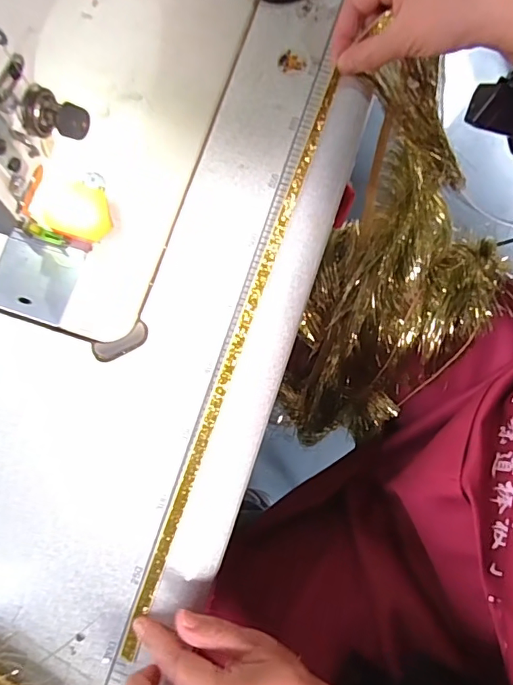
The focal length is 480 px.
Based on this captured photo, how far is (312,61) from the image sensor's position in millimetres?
395

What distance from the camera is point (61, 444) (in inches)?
13.73

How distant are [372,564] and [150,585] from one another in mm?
211

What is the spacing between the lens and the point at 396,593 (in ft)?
1.35

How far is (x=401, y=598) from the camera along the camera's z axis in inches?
16.12

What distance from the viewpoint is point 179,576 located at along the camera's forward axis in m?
0.33

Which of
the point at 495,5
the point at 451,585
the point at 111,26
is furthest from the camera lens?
the point at 111,26

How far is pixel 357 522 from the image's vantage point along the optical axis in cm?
45.8

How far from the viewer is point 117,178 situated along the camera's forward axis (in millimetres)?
388

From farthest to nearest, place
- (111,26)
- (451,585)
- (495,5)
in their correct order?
(111,26) > (451,585) > (495,5)

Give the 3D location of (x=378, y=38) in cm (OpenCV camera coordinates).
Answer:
(8.8, -21.9, 35.1)

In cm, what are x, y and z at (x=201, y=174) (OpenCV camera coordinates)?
(-4.3, -13.3, 38.4)

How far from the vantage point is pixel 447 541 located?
37.5 centimetres

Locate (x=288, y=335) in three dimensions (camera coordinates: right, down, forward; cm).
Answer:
(2.4, -0.5, 36.6)

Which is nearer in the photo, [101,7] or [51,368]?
[51,368]

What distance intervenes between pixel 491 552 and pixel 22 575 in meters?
0.33

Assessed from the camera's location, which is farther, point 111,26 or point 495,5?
point 111,26

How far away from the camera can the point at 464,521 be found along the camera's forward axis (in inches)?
13.98

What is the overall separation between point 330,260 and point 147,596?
0.32m

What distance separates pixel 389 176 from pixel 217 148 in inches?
6.92

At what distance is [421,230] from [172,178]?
23.4 cm

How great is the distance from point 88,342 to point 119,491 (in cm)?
11.2

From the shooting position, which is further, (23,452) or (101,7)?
(101,7)
